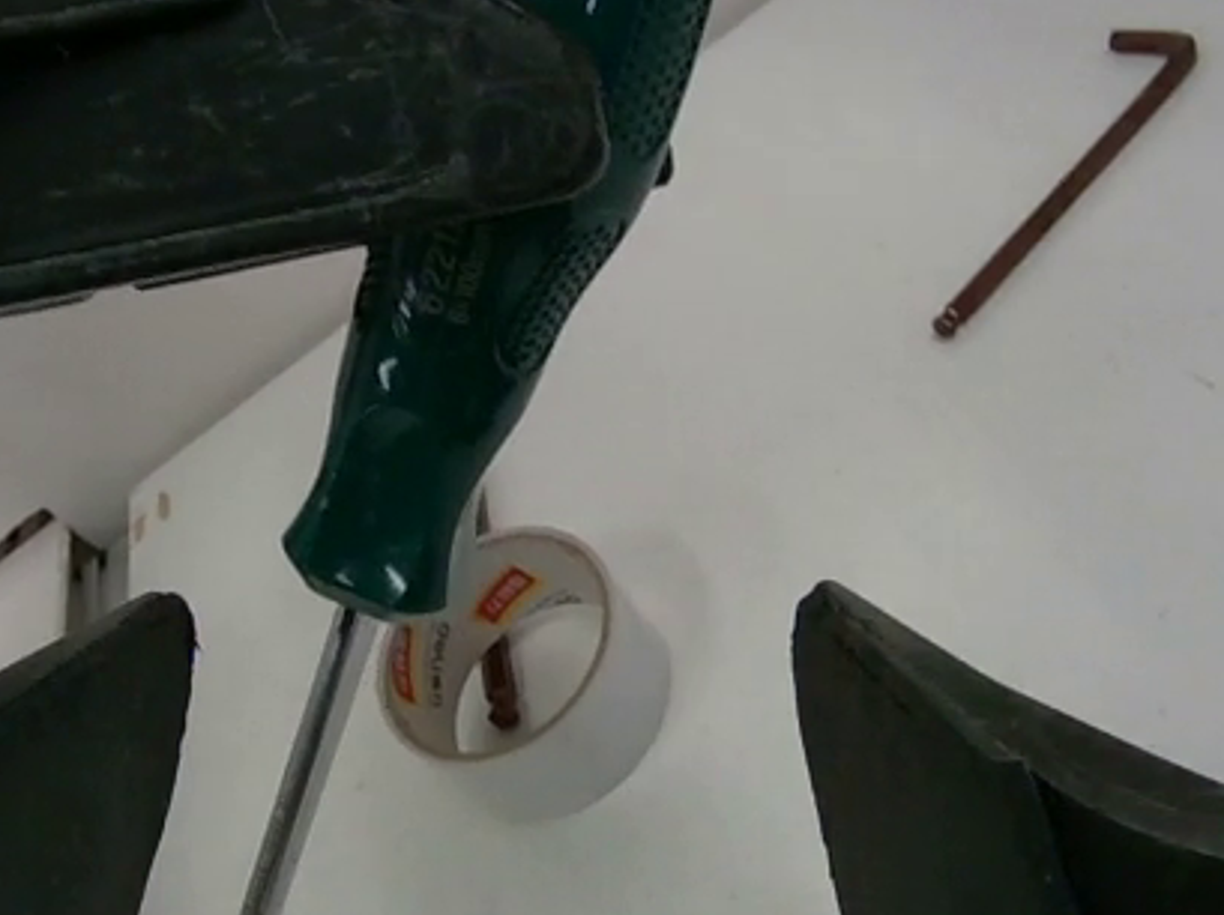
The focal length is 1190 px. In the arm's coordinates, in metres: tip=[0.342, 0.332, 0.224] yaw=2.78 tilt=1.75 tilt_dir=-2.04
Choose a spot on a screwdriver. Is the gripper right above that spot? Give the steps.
Screwdriver: pixel (438, 390)
Going straight down, the gripper lands at: (488, 618)
Offset right in the image ≈ 0.012 m, ignoring height (the point only appears left of the landing spot because of the viewpoint)
Offset up in the image ≈ 0.003 m
Image right, in the arm's axes = (cos(yaw), sin(yaw)) = (cos(2.78), sin(2.78)) = (-0.935, 0.354)
Image up, in the arm's axes = (-sin(yaw), cos(yaw)) = (-0.354, -0.935)
Move = offset right * image right + offset up * image up = 0.012 * (-0.935, 0.354) + 0.003 * (-0.354, -0.935) = (-0.012, 0.001) m
Goal = tip + move = (0.342, 0.332) + (-0.012, 0.001) = (0.330, 0.333) m
Distance to move = sqrt((-0.012)^2 + 0.001^2) = 0.012 m
Lined up (within 0.02 m)? 0.012 < 0.02, so yes
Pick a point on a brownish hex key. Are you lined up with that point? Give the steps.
Brownish hex key: pixel (1072, 180)
Going straight down, the gripper lands at: (488, 618)
Offset right in the image ≈ 0.135 m
Offset up in the image ≈ 0.293 m
Image right, in the arm's axes = (cos(yaw), sin(yaw)) = (cos(2.78), sin(2.78)) = (-0.935, 0.354)
Image up, in the arm's axes = (-sin(yaw), cos(yaw)) = (-0.354, -0.935)
Move = offset right * image right + offset up * image up = 0.135 * (-0.935, 0.354) + 0.293 * (-0.354, -0.935) = (-0.230, -0.226) m
Goal = tip + move = (0.342, 0.332) + (-0.230, -0.226) = (0.112, 0.106) m
Distance to move = sqrt((-0.230)^2 + (-0.226)^2) = 0.322 m
Lined up (within 0.02 m)? 0.322 >= 0.02, so no
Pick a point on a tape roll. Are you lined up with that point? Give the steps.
Tape roll: pixel (540, 671)
Going straight down, the gripper lands at: (488, 618)
Offset right in the image ≈ -0.101 m, ignoring height (the point only appears right of the landing spot because of the viewpoint)
Offset up in the image ≈ 0.183 m, ignoring height (the point only appears below the landing spot because of the viewpoint)
Image right, in the arm's axes = (cos(yaw), sin(yaw)) = (cos(2.78), sin(2.78)) = (-0.935, 0.354)
Image up, in the arm's axes = (-sin(yaw), cos(yaw)) = (-0.354, -0.935)
Move = offset right * image right + offset up * image up = -0.101 * (-0.935, 0.354) + 0.183 * (-0.354, -0.935) = (0.030, -0.207) m
Goal = tip + move = (0.342, 0.332) + (0.030, -0.207) = (0.372, 0.125) m
Distance to move = sqrt(0.030^2 + (-0.207)^2) = 0.209 m
Lined up (within 0.02 m)? 0.209 >= 0.02, so no
